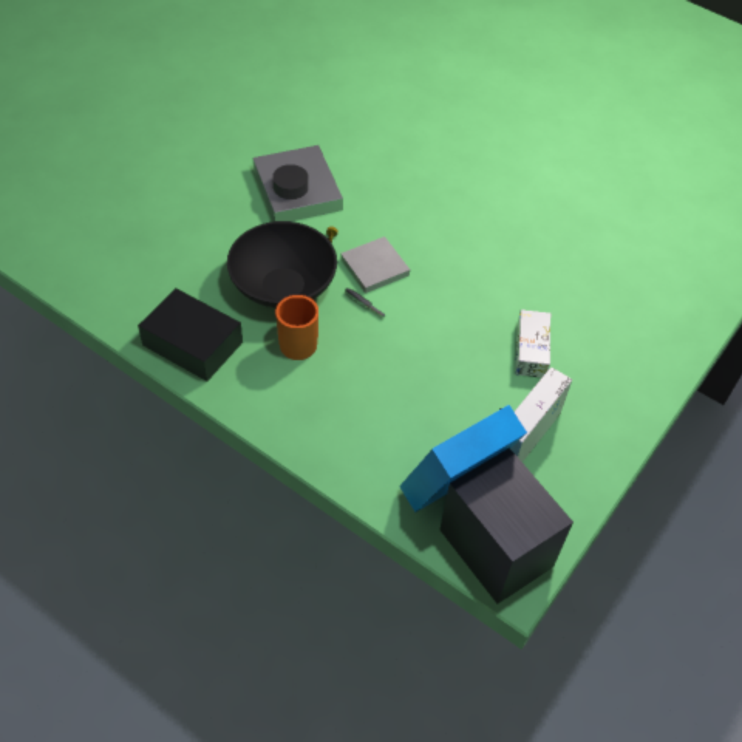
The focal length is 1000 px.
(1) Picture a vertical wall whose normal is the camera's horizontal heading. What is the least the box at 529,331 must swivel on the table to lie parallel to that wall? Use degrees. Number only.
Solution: 83
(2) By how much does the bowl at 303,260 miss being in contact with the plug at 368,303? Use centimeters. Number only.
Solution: 2.1
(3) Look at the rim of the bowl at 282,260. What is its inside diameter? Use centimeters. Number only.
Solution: 10.0
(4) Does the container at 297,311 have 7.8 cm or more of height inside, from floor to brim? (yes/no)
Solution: no
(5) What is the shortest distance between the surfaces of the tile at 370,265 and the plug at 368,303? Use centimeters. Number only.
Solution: 0.8
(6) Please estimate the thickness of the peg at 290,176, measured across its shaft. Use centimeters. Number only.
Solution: 3.7
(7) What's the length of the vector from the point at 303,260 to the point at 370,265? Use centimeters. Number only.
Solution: 6.6
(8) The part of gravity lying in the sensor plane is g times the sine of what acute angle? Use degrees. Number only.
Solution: 36
